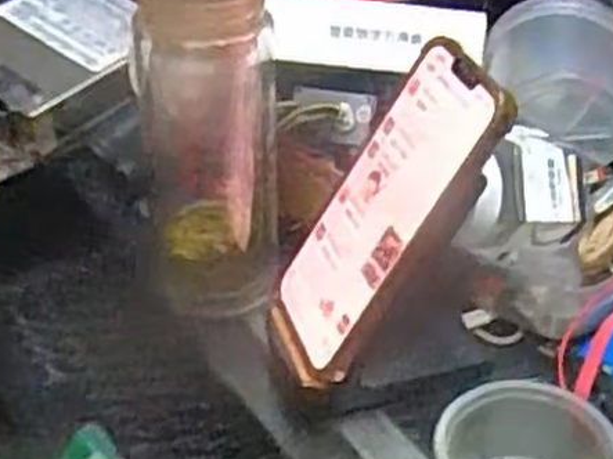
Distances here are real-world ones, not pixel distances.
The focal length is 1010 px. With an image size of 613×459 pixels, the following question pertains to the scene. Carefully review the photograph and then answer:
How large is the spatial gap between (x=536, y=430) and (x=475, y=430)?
2.8cm

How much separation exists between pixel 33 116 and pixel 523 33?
292 mm

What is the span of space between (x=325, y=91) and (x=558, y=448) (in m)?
0.242

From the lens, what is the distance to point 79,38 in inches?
26.66

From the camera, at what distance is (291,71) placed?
0.584 m

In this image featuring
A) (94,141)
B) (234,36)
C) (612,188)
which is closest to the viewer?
(234,36)

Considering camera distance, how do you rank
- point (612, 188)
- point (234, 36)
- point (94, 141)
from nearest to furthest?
point (234, 36) < point (612, 188) < point (94, 141)

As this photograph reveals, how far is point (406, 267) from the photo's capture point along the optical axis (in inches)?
18.23

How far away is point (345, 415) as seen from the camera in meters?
0.493

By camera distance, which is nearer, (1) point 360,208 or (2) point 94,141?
(1) point 360,208

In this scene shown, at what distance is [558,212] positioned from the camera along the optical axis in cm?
49.7

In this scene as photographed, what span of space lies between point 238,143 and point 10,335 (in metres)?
0.269

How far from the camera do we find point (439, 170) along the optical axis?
450 mm

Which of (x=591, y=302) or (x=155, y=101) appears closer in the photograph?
(x=591, y=302)

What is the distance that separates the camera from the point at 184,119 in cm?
52.8

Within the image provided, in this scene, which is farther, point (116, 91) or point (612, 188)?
point (116, 91)

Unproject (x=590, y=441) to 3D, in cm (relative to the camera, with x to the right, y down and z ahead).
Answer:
(12.8, 9.7, 45.0)

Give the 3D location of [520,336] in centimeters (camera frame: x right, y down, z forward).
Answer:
(11.2, 5.7, 52.3)

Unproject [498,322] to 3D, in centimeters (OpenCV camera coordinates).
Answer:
(10.3, 5.1, 54.0)

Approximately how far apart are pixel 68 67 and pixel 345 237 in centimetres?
26.8

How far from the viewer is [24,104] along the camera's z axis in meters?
0.632

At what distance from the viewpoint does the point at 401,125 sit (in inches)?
18.99

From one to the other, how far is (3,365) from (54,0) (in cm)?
24.3
